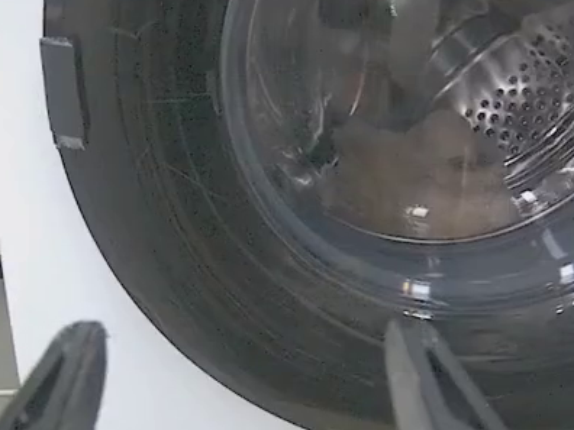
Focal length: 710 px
(1) Give me the range from the camera to point (376,277).
Solution: Approx. 0.499 m
(2) What is the depth value of point (495,55)?
Solution: Approx. 0.456 m
(3) Measure how far point (495,55) and point (364,126) are from each other.
Solution: Approx. 0.091 m
(4) camera to point (236,84) distance pls
Solution: Approx. 0.455 m
(5) Work out how far point (215,183) is from the camera's viewpoint.
Solution: Approx. 0.455 m
(6) What is the depth value of point (484,243)?
Solution: Approx. 0.502 m
